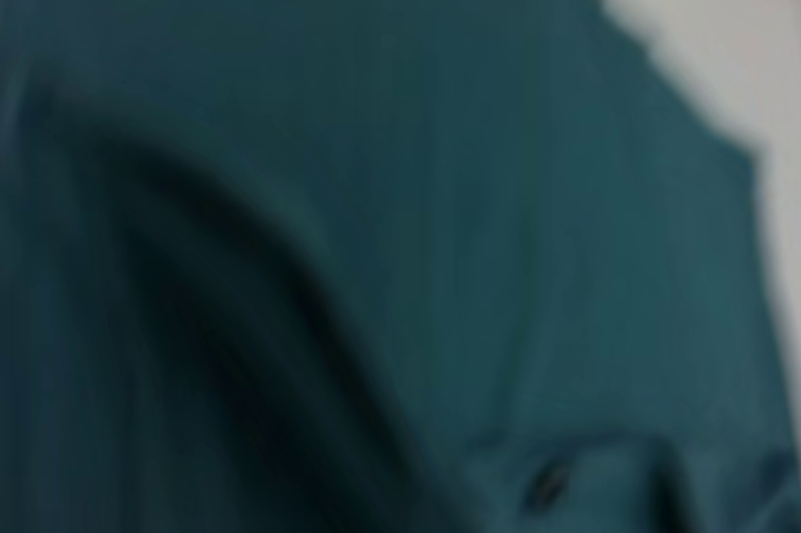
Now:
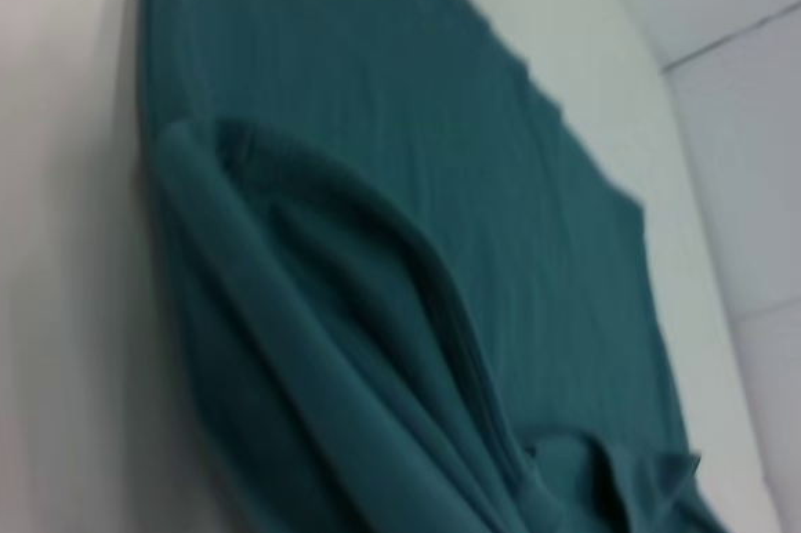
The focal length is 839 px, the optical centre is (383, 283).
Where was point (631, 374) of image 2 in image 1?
[734, 362]
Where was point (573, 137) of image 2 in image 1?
[662, 85]
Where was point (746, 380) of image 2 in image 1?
out of view
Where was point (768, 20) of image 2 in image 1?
out of view
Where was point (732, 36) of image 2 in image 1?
out of view
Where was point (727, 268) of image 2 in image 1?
out of view
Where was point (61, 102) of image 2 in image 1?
out of view
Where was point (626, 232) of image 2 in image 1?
[732, 190]
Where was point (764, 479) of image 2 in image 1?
out of view
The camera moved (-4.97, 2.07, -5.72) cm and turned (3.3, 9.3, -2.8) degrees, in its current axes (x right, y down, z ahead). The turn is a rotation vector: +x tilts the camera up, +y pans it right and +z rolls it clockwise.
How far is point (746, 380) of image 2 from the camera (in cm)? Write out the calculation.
In image 1: out of view, so can't triangulate
Depth by eye ≈ 94.5 cm
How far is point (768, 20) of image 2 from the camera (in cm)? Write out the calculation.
In image 1: out of view, so can't triangulate
Depth by eye ≈ 106.9 cm
